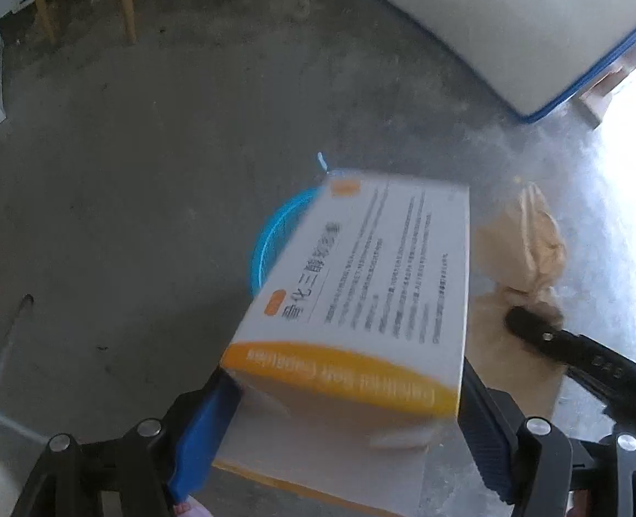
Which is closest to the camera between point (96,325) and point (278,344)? Point (278,344) is closer to the camera.
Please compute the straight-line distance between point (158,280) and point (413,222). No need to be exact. Best guess: 528 mm.
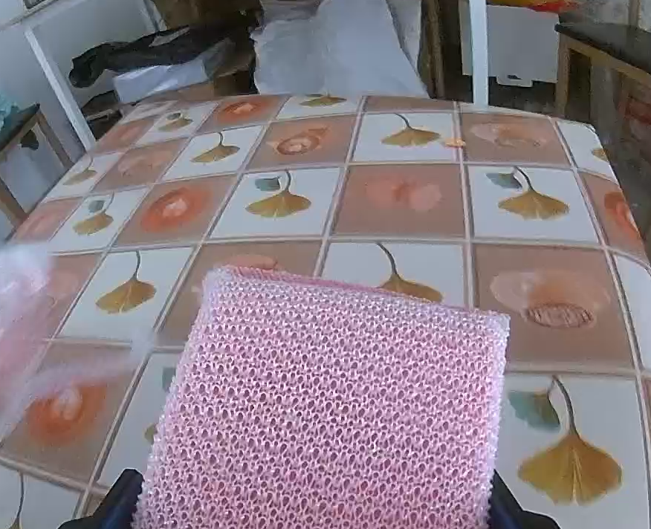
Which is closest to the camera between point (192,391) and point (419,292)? Point (192,391) is closer to the camera.
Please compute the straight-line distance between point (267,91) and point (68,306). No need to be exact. Best guess: 1080 mm.
